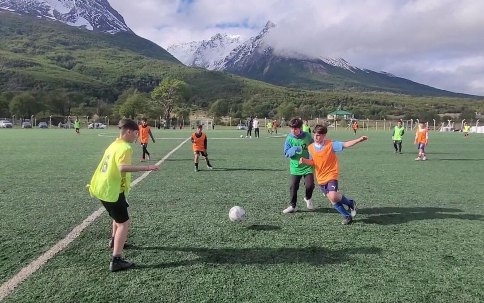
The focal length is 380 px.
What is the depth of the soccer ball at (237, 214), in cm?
584.4
